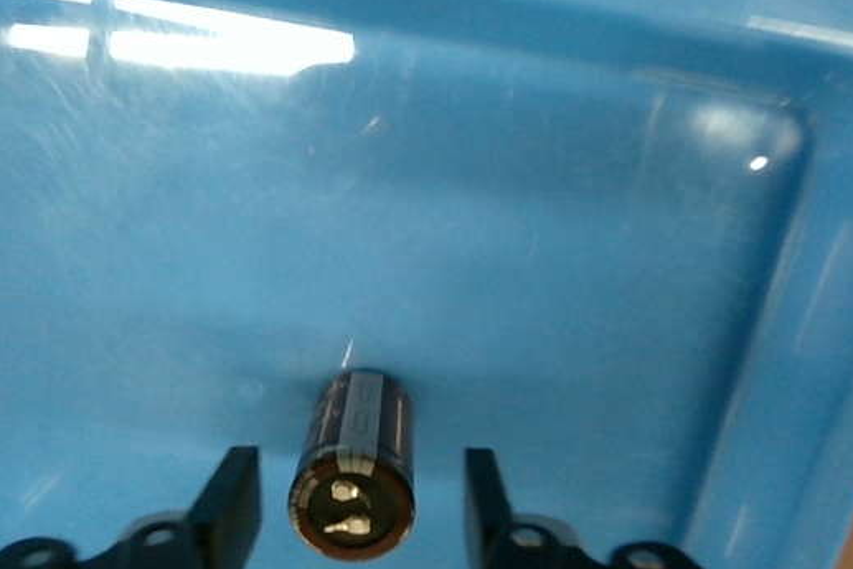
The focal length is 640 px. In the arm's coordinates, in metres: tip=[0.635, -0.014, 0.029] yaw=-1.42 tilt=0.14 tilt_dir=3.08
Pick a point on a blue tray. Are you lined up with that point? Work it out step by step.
Blue tray: at (824, 271)
Going straight down, the gripper lands at: (359, 504)
Offset right in the picture ≈ 0.123 m
Offset up in the picture ≈ 0.055 m
Picture right, in the arm's axes = (cos(yaw), sin(yaw)) = (cos(-1.42), sin(-1.42)) = (0.150, -0.989)
Picture up, in the arm's axes = (-sin(yaw), cos(yaw)) = (0.989, 0.150)
Move = offset right · picture right + offset up · picture up = 0.123 · (0.150, -0.989) + 0.055 · (0.989, 0.150) = (0.073, -0.113) m
Goal = tip + move = (0.635, -0.014) + (0.073, -0.113) = (0.708, -0.127) m
Distance to move = √(0.073² + (-0.113)²) = 0.135 m
Lined up (within 0.02 m)? 0.135 ≥ 0.02, so no
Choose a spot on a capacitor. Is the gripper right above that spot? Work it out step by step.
Capacitor: at (355, 462)
Going straight down, the gripper lands at: (359, 504)
Offset right in the picture ≈ 0.001 m
Offset up in the picture ≈ 0.020 m
Picture right, in the arm's axes = (cos(yaw), sin(yaw)) = (cos(-1.42), sin(-1.42)) = (0.150, -0.989)
Picture up, in the arm's axes = (-sin(yaw), cos(yaw)) = (0.989, 0.150)
Move = offset right · picture right + offset up · picture up = 0.001 · (0.150, -0.989) + 0.020 · (0.989, 0.150) = (0.020, 0.002) m
Goal = tip + move = (0.635, -0.014) + (0.020, 0.002) = (0.655, -0.012) m
Distance to move = √(0.020² + 0.002²) = 0.02010 m
Lined up (within 0.02 m)? 0.02010 ≥ 0.02, so no
